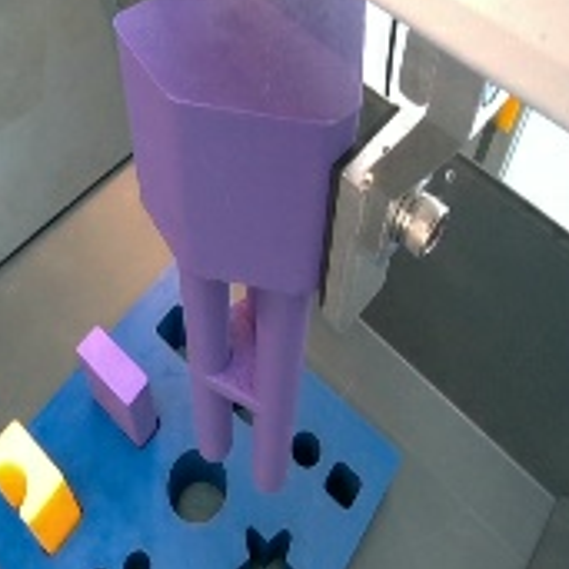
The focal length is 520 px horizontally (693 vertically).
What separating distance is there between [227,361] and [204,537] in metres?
0.201

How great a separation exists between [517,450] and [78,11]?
540 millimetres

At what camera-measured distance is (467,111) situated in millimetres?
99

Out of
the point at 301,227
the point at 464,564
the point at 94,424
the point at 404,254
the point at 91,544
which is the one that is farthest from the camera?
the point at 404,254

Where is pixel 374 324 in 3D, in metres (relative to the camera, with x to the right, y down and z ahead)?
(0.084, 0.029, 0.496)

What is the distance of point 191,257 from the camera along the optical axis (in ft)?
0.456

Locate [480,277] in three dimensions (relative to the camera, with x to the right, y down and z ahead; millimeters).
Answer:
(153, -3, 417)

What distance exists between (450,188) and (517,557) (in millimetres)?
224

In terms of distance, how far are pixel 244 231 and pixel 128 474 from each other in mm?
279

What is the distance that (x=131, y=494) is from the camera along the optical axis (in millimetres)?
356

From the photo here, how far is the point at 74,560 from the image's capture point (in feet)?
1.088

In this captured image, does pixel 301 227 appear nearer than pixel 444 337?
Yes

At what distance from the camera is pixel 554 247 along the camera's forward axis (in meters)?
0.376

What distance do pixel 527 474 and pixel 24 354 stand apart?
0.448 meters

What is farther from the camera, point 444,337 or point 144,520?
point 444,337

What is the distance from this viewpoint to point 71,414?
14.98 inches

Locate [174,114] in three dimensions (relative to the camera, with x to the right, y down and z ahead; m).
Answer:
(-0.024, -0.028, 0.113)

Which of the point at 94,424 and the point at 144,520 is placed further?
the point at 94,424

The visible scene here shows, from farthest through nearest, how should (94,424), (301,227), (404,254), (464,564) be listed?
(404,254) > (464,564) > (94,424) > (301,227)

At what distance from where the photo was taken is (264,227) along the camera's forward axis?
0.418 ft

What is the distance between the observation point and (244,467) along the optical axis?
37.3 centimetres

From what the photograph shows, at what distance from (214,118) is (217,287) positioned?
0.054m

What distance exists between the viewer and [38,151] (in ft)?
1.716
